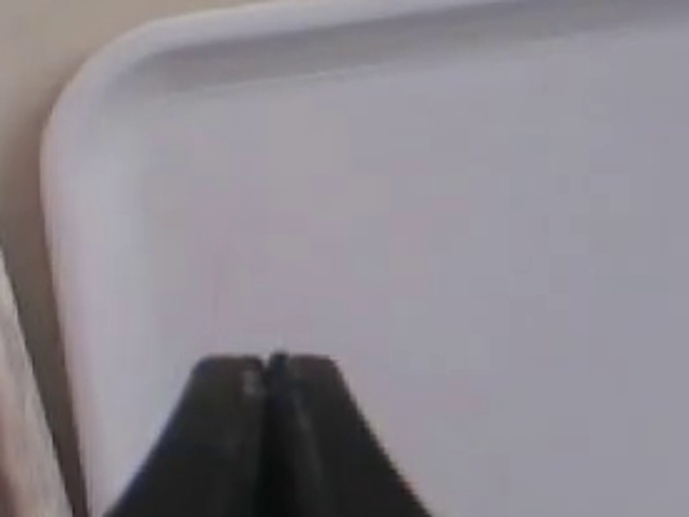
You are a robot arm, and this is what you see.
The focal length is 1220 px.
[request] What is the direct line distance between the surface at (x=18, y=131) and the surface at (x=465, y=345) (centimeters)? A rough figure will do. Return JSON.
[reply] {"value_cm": 10}
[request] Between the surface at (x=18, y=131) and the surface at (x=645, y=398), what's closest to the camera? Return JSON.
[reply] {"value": "surface at (x=18, y=131)"}
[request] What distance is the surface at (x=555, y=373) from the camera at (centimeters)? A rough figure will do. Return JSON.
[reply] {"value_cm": 27}
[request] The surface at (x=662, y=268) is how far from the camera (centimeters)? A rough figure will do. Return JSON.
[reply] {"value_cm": 27}
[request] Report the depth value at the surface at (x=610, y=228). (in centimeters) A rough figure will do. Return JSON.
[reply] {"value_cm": 27}
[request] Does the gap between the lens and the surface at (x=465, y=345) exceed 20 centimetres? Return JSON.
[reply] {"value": true}
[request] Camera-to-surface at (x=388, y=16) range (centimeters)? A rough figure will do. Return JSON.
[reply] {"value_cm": 25}
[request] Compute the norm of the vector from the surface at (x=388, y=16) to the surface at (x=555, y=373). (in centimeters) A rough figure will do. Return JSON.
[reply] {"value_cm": 9}
